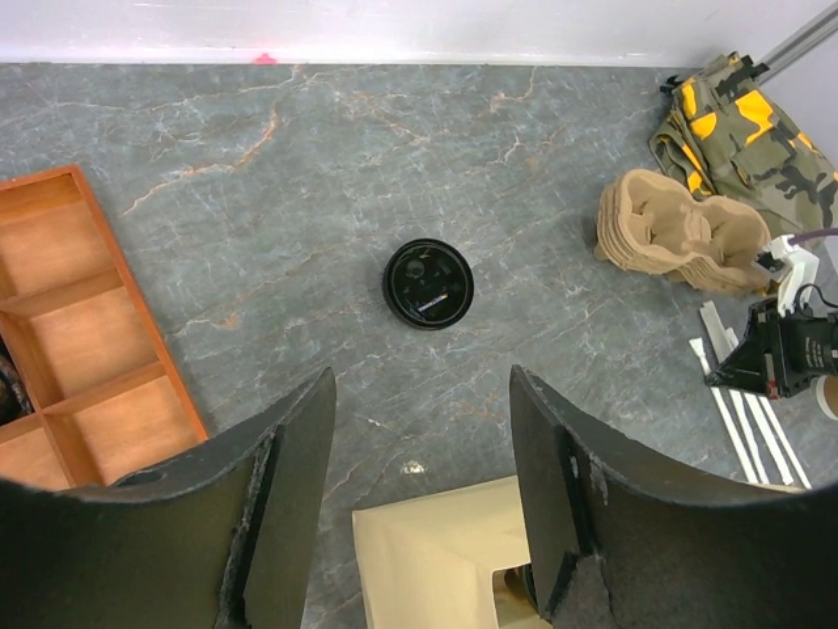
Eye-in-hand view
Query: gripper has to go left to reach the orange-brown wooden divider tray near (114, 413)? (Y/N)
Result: Y
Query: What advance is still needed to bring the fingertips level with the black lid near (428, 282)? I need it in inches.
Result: 11
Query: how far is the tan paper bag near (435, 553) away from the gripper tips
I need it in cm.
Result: 15
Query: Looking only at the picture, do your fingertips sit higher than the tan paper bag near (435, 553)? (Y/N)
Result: Y
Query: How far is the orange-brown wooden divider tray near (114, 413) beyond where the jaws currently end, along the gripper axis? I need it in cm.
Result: 12
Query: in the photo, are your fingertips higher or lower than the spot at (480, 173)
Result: lower
